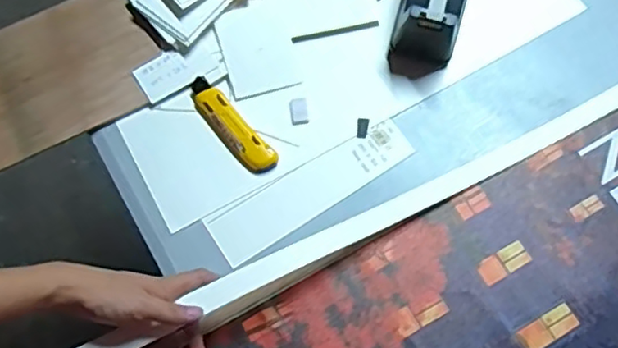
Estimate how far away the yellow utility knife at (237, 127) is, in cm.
76.8
